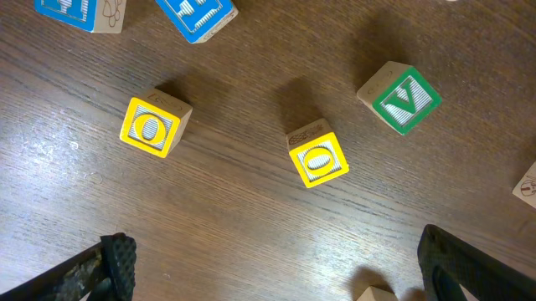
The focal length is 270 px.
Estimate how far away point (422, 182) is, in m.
0.211
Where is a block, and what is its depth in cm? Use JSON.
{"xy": [397, 93], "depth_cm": 15.4}
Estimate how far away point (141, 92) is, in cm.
18.6
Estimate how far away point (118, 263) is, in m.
0.086
